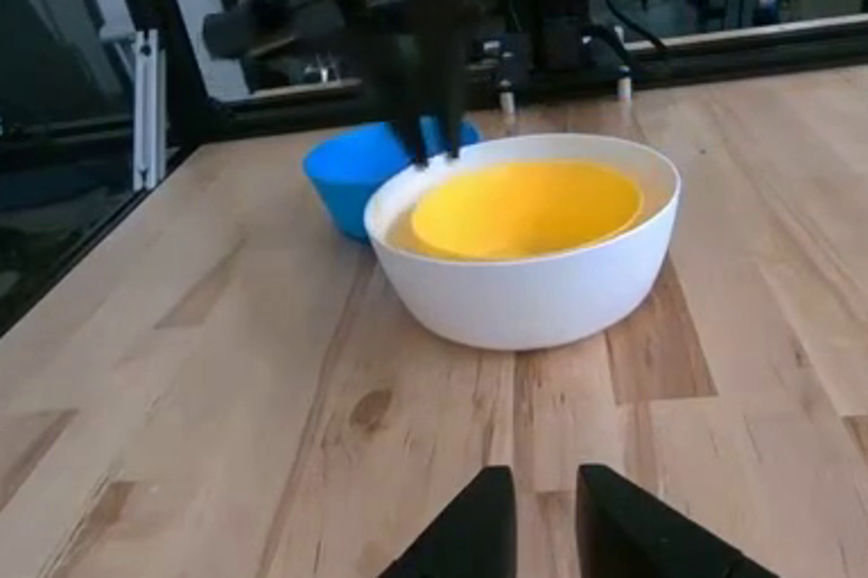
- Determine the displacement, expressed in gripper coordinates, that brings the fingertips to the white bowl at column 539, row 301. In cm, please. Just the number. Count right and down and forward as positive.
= [1.6, 3.0, 21.7]
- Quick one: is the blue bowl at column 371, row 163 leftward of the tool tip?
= Yes
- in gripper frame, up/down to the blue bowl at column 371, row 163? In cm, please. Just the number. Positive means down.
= -1.0
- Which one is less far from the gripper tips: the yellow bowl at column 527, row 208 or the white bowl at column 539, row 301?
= white bowl
